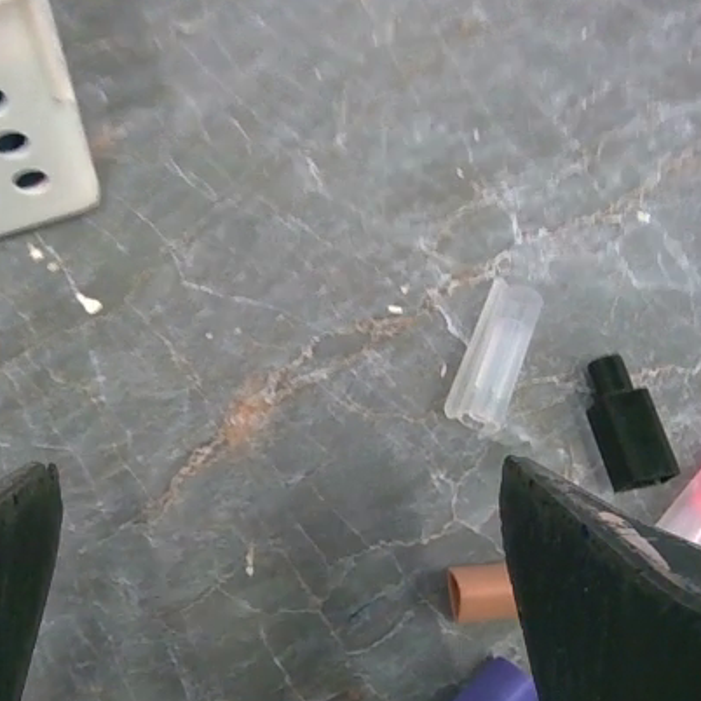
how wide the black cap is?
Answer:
Approx. 1.6 centimeters.
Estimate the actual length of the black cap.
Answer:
Approx. 3.4 centimeters.
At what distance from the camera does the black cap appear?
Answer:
Approx. 18.5 centimeters.
